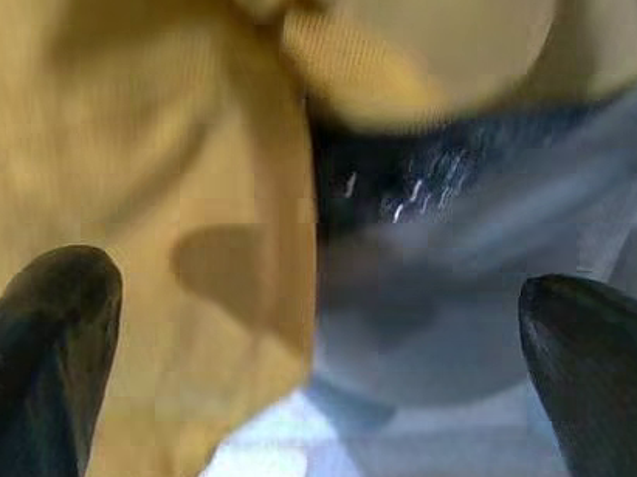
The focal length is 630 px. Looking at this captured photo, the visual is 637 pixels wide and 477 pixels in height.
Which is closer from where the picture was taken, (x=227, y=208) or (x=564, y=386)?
(x=564, y=386)

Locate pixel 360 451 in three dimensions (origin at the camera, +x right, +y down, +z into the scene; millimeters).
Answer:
(46, 238, 703)

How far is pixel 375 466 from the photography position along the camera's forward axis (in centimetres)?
69.1

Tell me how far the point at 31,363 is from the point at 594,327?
7.0cm

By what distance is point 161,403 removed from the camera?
0.172 metres

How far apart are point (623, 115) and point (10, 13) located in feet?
0.384

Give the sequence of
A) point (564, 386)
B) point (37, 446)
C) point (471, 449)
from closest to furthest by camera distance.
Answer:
point (37, 446), point (564, 386), point (471, 449)

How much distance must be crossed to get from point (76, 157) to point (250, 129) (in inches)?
1.31

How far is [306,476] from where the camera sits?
2.323ft

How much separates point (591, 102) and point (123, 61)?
0.303ft

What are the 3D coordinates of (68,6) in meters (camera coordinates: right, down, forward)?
(-0.040, -0.037, 0.099)

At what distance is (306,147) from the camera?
13.5 cm

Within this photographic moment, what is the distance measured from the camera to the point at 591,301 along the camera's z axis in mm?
88

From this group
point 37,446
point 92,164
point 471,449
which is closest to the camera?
point 37,446

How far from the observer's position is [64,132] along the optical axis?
0.369 feet

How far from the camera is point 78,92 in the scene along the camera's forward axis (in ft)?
0.356

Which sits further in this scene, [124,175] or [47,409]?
[124,175]

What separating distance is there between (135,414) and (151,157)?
3.49 inches

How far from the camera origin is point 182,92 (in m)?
0.114

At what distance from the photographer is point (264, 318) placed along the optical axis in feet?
0.495

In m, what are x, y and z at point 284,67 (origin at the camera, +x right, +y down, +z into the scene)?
(-0.007, -0.032, 0.120)

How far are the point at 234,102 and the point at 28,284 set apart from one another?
0.171 feet

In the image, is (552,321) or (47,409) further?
(552,321)
